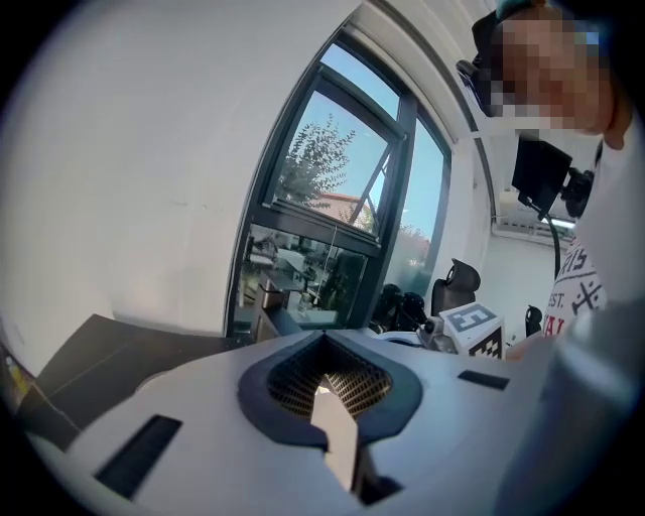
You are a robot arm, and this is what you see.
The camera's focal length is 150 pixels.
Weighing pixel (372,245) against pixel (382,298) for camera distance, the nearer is pixel (372,245).
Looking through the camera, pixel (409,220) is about 1151 millimetres away.
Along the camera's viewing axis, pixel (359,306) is 980 millimetres out.
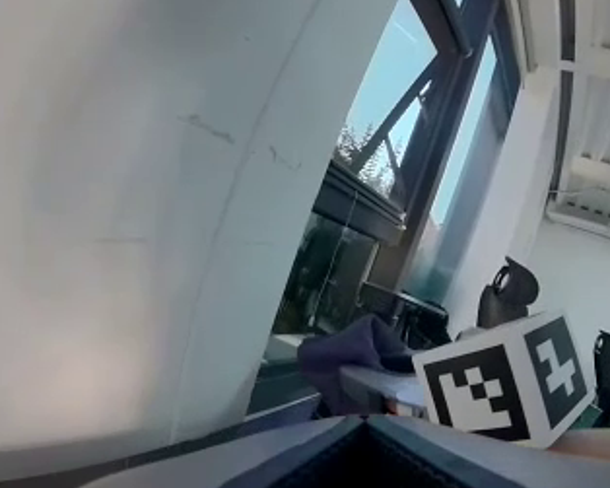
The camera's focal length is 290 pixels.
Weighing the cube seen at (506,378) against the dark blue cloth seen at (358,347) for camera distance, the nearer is the cube.
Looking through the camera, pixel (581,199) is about 2979 millimetres away.
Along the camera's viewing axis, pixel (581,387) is 114 millimetres out.
